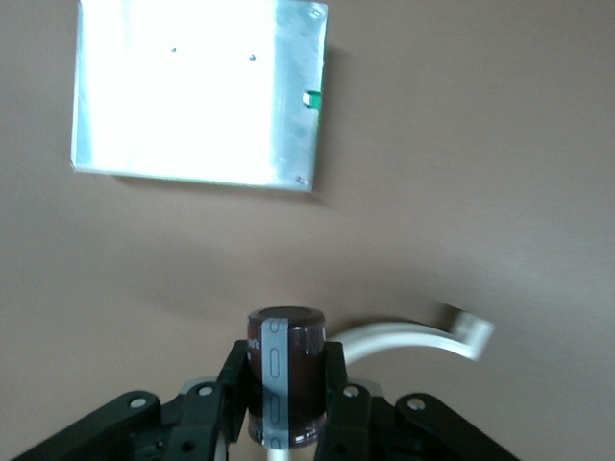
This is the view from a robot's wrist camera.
Which one is closer up, the electrolytic capacitor at column 285, row 374 or point column 140, row 336? The electrolytic capacitor at column 285, row 374
What's the z-distance of point column 449, row 207 from the camera? 9.5 in
Between point column 35, row 75 and point column 308, row 327, which is further from where the shot was taken? Point column 35, row 75
what is distance of point column 126, row 217 to the camera 9.5 in
Camera-to-point column 510, row 194 range? 9.5 in
I'd like to know the distance between the electrolytic capacitor at column 285, row 374 and point column 126, row 217. 6.6 in
